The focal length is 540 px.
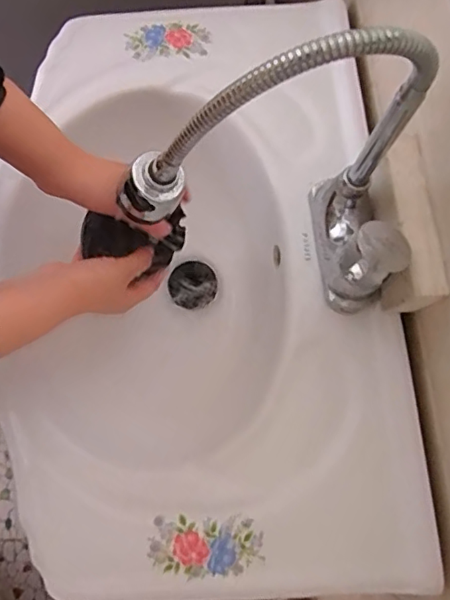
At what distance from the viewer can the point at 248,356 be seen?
57.2 centimetres

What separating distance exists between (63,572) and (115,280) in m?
0.249

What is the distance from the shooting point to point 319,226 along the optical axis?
51.9 centimetres

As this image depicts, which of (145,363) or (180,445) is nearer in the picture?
(180,445)

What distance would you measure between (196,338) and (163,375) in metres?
0.059

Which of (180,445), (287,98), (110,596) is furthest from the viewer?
(287,98)

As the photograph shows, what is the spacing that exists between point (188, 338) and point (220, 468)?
6.16 inches

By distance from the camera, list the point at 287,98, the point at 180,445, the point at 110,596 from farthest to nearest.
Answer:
the point at 287,98 → the point at 180,445 → the point at 110,596

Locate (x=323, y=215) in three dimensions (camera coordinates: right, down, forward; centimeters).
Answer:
(9.1, -8.1, 51.2)

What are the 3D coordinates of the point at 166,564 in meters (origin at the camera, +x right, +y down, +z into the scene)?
(-0.051, 0.218, 0.468)

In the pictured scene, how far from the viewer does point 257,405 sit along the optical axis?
1.748 feet

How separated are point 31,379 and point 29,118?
0.819ft

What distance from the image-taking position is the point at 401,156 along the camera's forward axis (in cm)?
47.9

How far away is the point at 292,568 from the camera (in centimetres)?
47.3

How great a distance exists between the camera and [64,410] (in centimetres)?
51.2

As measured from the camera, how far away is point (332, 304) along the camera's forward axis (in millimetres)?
511

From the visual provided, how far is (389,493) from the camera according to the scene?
0.494 meters

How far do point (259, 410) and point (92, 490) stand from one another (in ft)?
0.553

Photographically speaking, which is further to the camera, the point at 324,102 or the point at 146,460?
the point at 324,102

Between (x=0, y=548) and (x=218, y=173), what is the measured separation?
0.939 m

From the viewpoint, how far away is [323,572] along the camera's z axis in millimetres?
472

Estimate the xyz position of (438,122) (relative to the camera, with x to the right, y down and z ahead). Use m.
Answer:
(0.180, -0.152, 0.461)

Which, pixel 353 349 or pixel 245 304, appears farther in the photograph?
pixel 245 304
